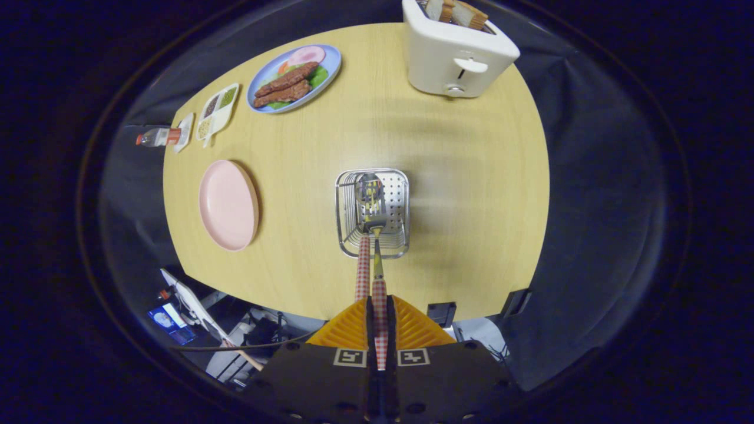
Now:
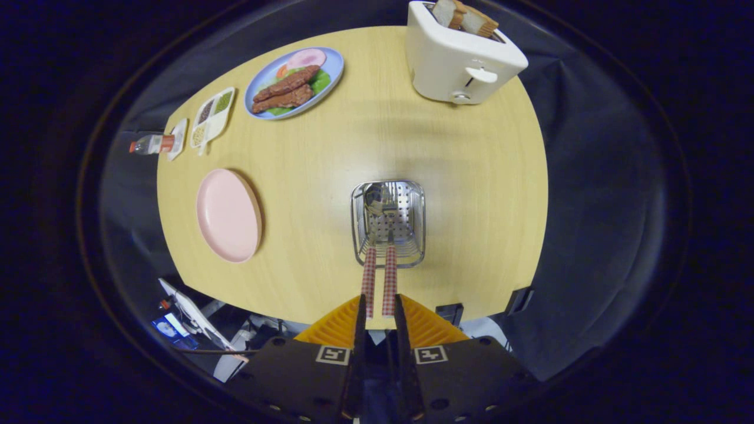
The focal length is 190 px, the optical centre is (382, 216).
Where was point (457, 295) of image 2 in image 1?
[450, 294]
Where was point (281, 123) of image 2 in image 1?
[280, 116]
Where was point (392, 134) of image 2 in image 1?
[386, 127]
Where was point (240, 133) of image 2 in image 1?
[242, 127]
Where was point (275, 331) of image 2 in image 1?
[275, 325]
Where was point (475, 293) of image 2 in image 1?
[469, 293]
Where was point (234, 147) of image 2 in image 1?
[236, 139]
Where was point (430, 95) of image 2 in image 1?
[425, 88]
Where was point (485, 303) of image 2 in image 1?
[479, 304]
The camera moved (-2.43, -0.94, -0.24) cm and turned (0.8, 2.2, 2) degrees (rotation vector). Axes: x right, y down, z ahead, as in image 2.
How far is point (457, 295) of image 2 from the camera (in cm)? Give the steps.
Same point in image 1: (450, 294)
Lens distortion: too large to triangulate
Estimated depth ≈ 31.9 cm
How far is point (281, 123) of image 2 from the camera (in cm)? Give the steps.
Same point in image 1: (280, 116)
Lens distortion: too large to triangulate
Estimated depth ≈ 26.8 cm
